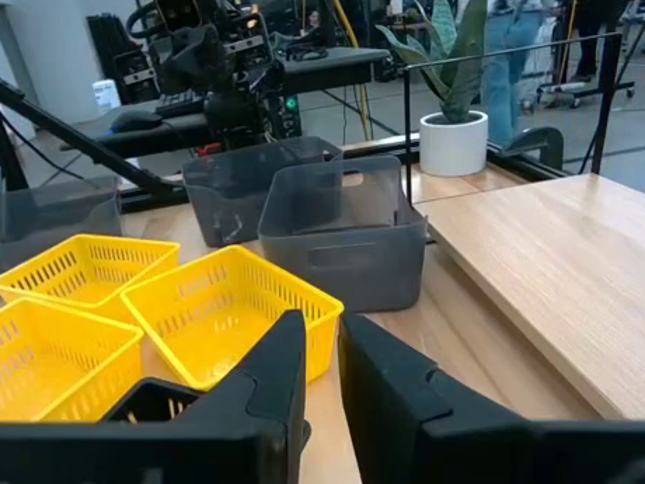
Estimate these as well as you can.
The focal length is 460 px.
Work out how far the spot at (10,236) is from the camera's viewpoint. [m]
0.628 meters
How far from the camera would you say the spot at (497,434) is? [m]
0.046 meters
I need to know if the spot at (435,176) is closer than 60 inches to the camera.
yes
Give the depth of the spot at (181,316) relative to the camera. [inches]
15.3 inches
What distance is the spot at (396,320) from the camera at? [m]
0.384 meters
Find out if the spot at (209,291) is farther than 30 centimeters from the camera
yes
